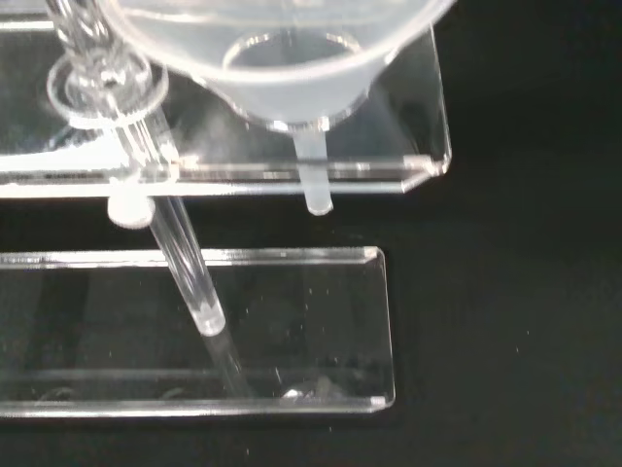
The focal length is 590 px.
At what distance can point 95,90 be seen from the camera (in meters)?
0.176

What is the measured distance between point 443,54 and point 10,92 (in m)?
0.353

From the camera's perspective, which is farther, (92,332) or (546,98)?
(546,98)

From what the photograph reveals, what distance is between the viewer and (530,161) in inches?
15.70

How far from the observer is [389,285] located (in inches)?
13.71

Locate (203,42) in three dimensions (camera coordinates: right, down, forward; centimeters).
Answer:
(-3.3, -5.8, 17.9)

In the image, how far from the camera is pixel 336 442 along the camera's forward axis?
0.299 meters

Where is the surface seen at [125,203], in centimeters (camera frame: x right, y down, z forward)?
(-5.9, -1.0, 18.9)

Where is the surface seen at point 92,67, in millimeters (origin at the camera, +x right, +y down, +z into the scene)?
(-65, -49, 176)

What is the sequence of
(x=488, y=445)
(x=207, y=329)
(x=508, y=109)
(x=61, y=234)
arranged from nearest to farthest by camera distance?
(x=488, y=445) < (x=207, y=329) < (x=61, y=234) < (x=508, y=109)

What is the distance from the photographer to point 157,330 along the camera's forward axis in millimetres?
333

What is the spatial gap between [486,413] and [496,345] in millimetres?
38

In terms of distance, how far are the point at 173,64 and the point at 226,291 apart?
23.0 centimetres

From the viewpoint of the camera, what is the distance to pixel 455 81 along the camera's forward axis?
44.4 cm

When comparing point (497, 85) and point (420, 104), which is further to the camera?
point (497, 85)

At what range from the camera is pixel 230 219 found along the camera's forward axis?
1.239 ft

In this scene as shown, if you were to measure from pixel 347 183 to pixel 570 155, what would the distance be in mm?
291

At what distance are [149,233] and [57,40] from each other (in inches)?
7.68

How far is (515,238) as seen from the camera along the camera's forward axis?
365 millimetres

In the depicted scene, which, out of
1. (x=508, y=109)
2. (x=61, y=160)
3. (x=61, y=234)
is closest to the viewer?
(x=61, y=160)

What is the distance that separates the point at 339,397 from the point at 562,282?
0.147 meters

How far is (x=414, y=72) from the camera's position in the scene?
179 millimetres

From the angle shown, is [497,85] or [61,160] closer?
[61,160]
